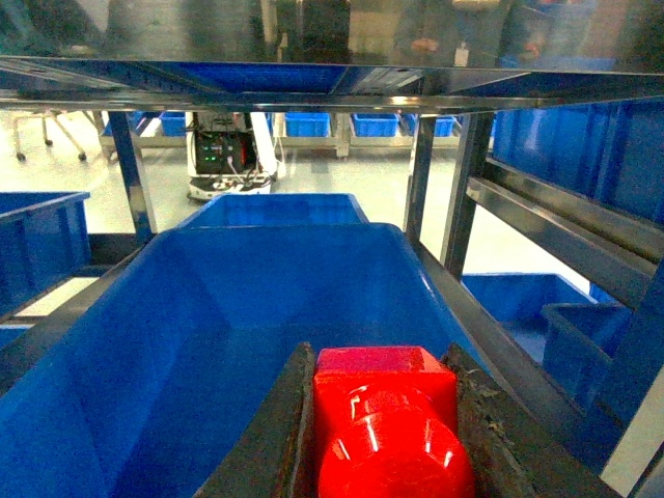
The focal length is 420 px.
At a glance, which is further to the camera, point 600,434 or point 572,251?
point 572,251

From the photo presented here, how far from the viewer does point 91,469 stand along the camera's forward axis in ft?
1.159

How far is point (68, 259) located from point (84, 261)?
0.052 metres

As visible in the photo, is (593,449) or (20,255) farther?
(20,255)

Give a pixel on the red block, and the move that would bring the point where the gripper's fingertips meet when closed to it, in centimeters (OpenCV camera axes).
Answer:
(386, 415), offset (0.0, 0.5, -2.7)

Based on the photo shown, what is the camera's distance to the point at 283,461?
2.57 inches

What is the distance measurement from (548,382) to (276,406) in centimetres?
50.1

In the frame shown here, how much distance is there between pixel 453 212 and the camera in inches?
39.75

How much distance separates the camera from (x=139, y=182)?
3.180 feet

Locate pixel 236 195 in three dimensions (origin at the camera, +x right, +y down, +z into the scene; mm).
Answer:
(-254, -160, 1051)

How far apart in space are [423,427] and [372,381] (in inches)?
0.59

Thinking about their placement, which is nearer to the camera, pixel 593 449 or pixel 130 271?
pixel 593 449

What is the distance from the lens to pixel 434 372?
0.085 m

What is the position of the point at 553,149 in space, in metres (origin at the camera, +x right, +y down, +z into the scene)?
(0.394, -0.199, 0.755)

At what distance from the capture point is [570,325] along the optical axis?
713 millimetres

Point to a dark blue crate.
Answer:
(208, 311)

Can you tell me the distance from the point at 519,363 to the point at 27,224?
891mm

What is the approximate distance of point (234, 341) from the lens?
0.613 meters

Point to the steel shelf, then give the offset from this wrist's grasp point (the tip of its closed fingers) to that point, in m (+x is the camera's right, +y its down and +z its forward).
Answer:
[457, 187], offset (0.275, -0.193, 0.885)

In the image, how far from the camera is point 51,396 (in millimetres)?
303
